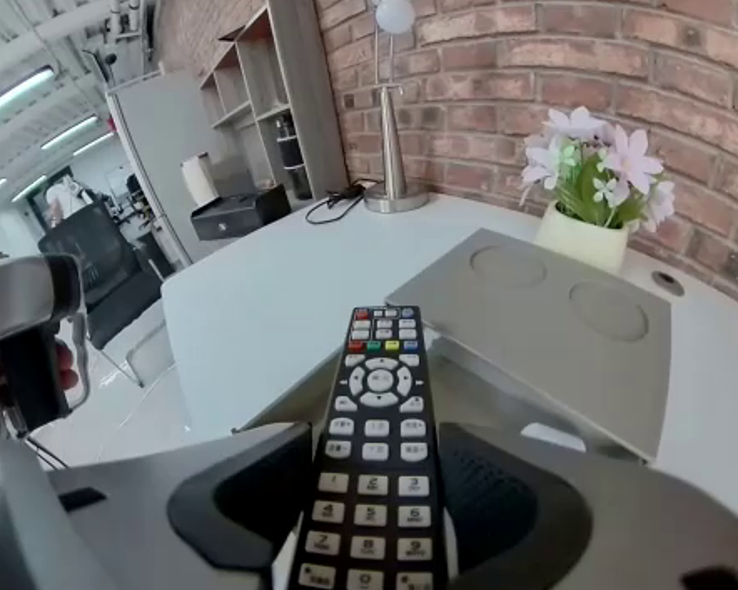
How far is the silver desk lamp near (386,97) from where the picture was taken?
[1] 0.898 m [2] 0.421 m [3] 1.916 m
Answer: 2
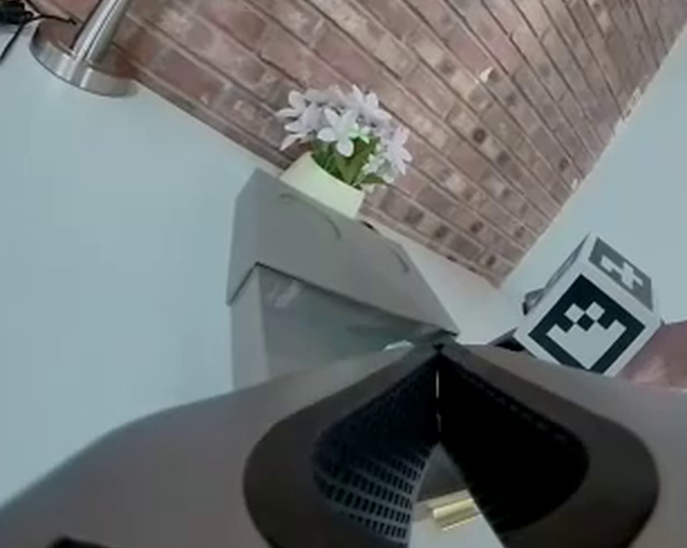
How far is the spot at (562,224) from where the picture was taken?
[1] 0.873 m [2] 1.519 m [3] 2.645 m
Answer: 1
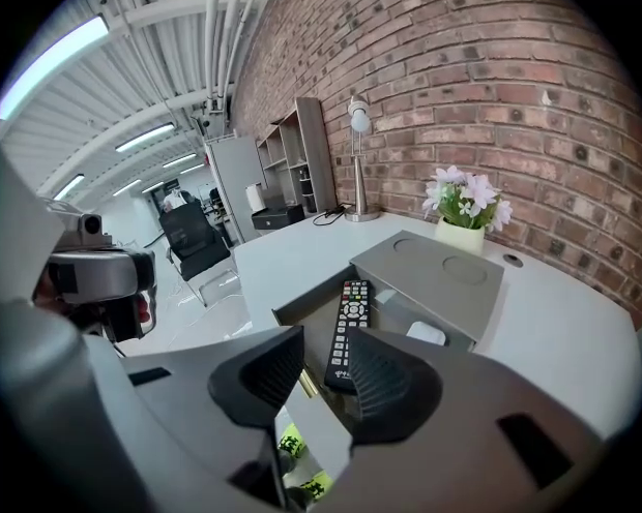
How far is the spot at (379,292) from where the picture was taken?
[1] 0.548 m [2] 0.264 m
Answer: 2
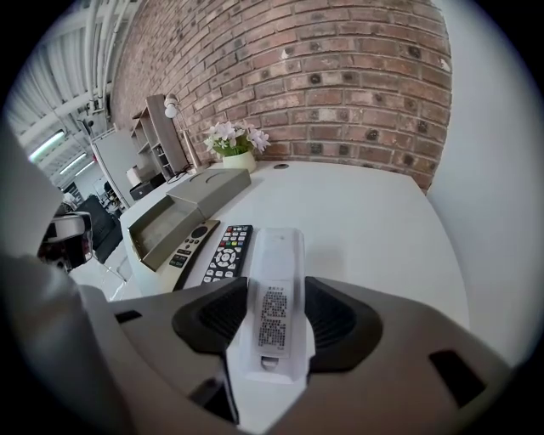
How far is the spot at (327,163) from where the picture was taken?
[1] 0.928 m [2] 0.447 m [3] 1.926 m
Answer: 2
